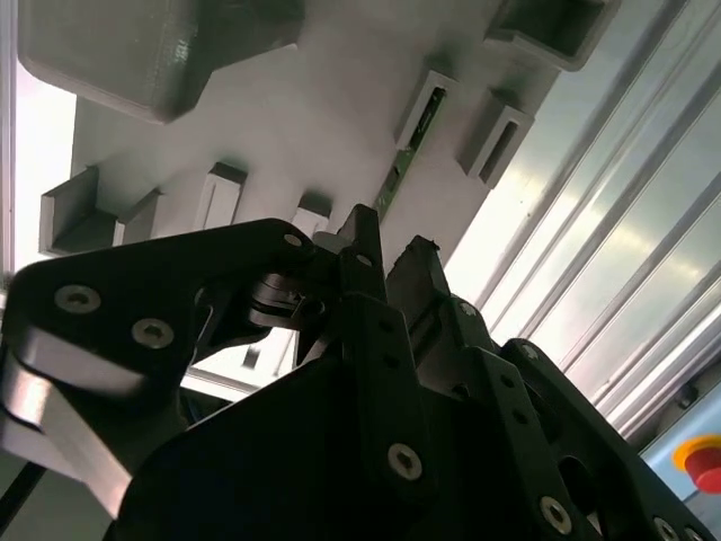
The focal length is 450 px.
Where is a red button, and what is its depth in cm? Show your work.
Pixel: (702, 479)
Opposite edges: (702, 449), (702, 491)
Size in the image = 491 - 449 = 42 px
Physical size ≈ 2.6 cm
Distance = focal length × physical size / size in the image = 450 × 2.6 / 42 = 27.9 cm
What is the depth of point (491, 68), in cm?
20.2
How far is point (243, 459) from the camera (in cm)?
6.4
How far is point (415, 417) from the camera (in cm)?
7.3
